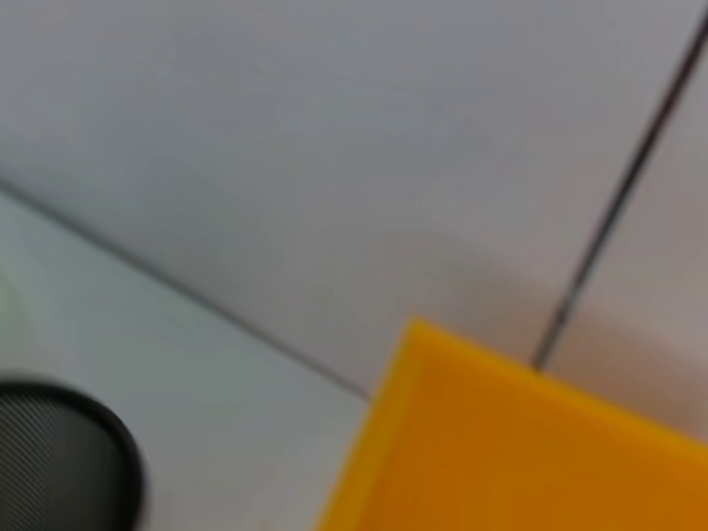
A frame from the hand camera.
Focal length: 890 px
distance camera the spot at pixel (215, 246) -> 43.6 cm
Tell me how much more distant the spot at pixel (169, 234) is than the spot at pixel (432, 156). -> 9.7 cm
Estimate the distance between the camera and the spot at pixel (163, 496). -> 38.0 cm
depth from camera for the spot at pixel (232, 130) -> 38.9 cm
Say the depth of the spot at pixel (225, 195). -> 41.3 cm
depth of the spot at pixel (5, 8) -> 41.6 cm
